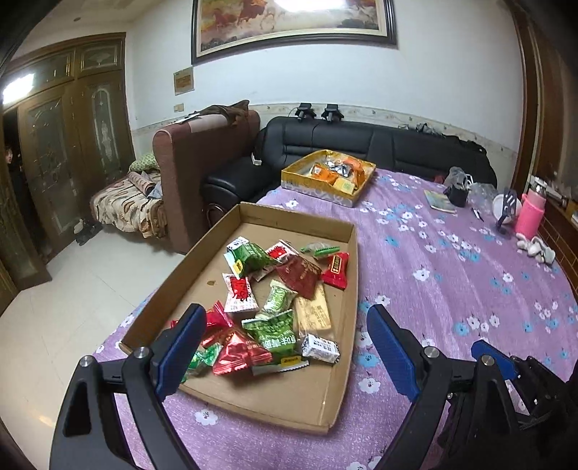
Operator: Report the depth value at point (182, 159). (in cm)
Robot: about 113.6 cm
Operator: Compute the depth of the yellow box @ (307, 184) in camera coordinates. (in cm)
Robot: about 49.8 cm
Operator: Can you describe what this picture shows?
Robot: A living room with a flower-patterned table holding an open cardboard box of colourful packets, with black and blue gripper parts in the foreground and sofas behind.
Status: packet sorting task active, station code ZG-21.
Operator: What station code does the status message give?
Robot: ZG-21
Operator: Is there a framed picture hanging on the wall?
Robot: Yes, a large framed picture hangs on the wall above the black sofa.
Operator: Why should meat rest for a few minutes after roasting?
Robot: Resting helps the meat keep more of its juices when it is cut.
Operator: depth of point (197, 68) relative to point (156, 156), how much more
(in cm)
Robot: about 51.3 cm
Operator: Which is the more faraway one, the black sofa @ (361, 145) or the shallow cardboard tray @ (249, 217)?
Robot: the black sofa
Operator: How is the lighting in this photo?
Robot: Bright, with some glare
